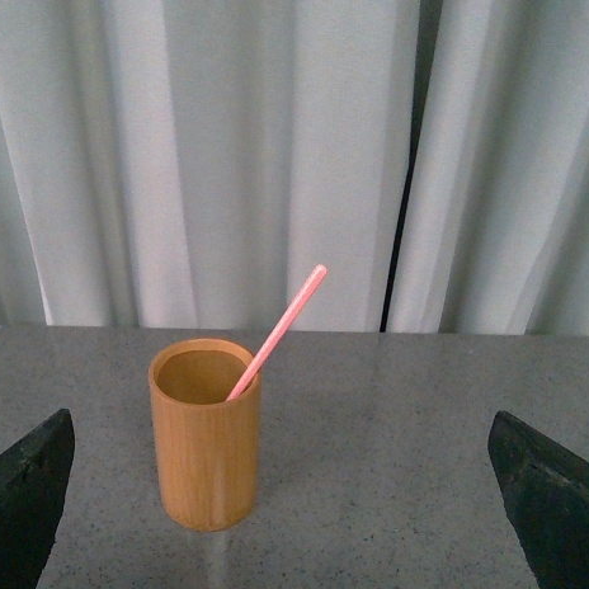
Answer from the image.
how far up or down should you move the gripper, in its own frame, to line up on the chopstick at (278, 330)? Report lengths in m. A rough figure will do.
0.11 m down

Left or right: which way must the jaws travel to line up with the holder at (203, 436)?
left

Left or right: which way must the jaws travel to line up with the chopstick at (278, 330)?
right

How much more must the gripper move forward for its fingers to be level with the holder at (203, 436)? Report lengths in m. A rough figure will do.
0.17 m

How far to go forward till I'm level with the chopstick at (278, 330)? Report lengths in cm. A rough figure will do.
21 cm

